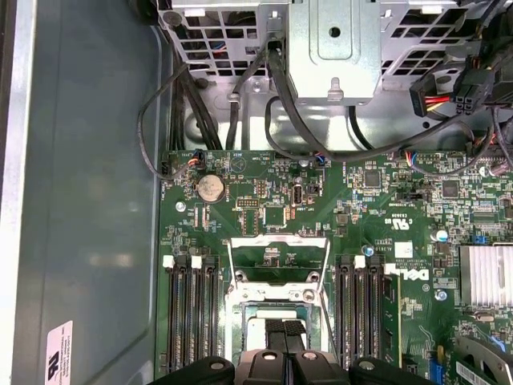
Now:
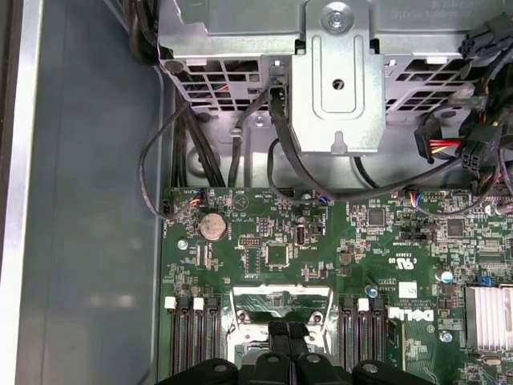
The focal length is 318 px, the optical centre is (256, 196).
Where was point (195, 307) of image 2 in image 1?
[193, 266]
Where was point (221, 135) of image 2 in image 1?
[219, 102]
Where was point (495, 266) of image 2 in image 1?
[489, 226]
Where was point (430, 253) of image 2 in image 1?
[425, 214]
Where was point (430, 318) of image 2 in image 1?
[426, 278]
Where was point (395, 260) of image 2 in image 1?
[391, 220]
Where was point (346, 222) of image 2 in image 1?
[343, 184]
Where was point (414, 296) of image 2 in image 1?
[410, 256]
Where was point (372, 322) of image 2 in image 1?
[368, 279]
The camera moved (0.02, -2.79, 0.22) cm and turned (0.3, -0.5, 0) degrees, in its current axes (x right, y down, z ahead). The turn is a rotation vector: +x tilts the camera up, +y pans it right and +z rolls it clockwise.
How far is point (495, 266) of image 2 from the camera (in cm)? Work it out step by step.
Match in image 1: (489, 226)
Lens distortion: small
With the camera's turn undone = (489, 226) rotated by (-0.3, 0.5, 0) degrees = (493, 228)
Shift in y = 228 - 266 = -38 px
Pixels from centre = 228 - 196 = 32 px
Depth = (focal length * move down - pixels from centre * move ahead) / shift = (318 * (-2.79) - 32 * 0.22) / (-38) = (-887.22 - 7.04) / (-38) = -894.26 / (-38) = 23.5 cm
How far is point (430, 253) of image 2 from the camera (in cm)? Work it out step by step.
Match in image 1: (425, 214)
Lens distortion: small
With the camera's turn undone = (425, 214) rotated by (-0.3, 0.5, 0) degrees = (429, 216)
Shift in y = 216 - 253 = -37 px
Pixels from centre = 216 - 196 = 20 px
Depth = (focal length * move down - pixels from centre * move ahead) / shift = (318 * (-2.79) - 20 * 0.22) / (-37) = (-887.22 - 4.4) / (-37) = -891.62 / (-37) = 24.1 cm
